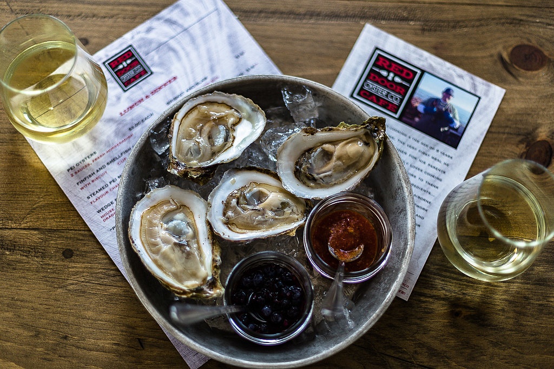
The small metal spoon at column 337, row 285 — depth, in cm? Answer: 48.1 cm
What's the depth to the oyster shell at column 177, row 241, in cm? Answer: 49.3 cm
Let me check the distance from the surface at column 150, row 63 to the oyster shell at column 177, row 241. Report lengths in cm. Answer: 18.5 cm
As seen in the photo, which lies farther from the camera: the blueberry compote in jar or the paper menu at column 421, row 121? Answer: the paper menu
Depth of the surface at column 138, row 24 from the viewer, in cm? Answer: 57.9 cm
camera to the surface at column 429, row 176 distance pls
Report lengths in cm. Answer: 55.6 cm
What is the depth value of the surface at column 150, row 63, in cm? Answer: 57.4 cm
